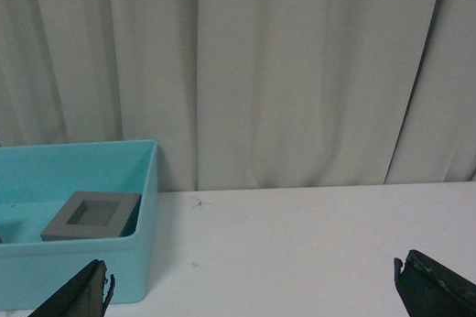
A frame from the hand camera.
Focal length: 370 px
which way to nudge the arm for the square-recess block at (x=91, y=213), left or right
left
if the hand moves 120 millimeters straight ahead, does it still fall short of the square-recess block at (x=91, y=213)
yep
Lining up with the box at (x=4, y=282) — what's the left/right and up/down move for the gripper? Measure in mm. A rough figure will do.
left by 227 / down by 216
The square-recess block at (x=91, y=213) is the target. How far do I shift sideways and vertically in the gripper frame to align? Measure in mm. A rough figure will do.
left by 154 / down by 190
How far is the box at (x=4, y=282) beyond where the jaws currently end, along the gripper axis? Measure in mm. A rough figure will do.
202
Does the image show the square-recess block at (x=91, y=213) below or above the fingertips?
above
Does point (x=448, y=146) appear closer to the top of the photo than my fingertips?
yep
